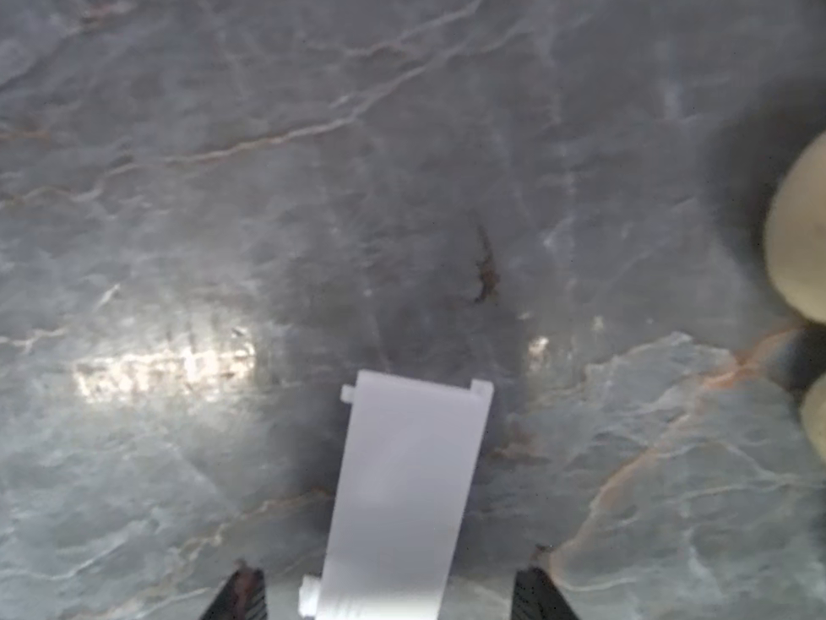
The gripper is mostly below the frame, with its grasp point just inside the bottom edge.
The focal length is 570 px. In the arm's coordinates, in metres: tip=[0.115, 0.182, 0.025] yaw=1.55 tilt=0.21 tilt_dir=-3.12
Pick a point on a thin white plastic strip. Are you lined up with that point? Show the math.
Thin white plastic strip: at (416, 425)
Spot straight below the gripper: (388, 538)
Gap right in the picture ≈ 0.006 m
Gap up in the picture ≈ 0.023 m
Picture right, in the arm's axes = (cos(yaw), sin(yaw)) = (cos(1.55), sin(1.55)) = (0.021, 1.000)
Picture up, in the arm's axes = (-sin(yaw), cos(yaw)) = (-1.000, 0.021)
Move = gap right × picture right + gap up × picture up = 0.006 × (0.021, 1.000) + 0.023 × (-1.000, 0.021) = (-0.023, 0.006) m
Goal = tip + move = (0.115, 0.182) + (-0.023, 0.006) = (0.092, 0.188) m
Distance to move = √((-0.023)² + 0.006²) = 0.024 m
Lined up (within 0.02 m)? 0.024 ≥ 0.02, so no
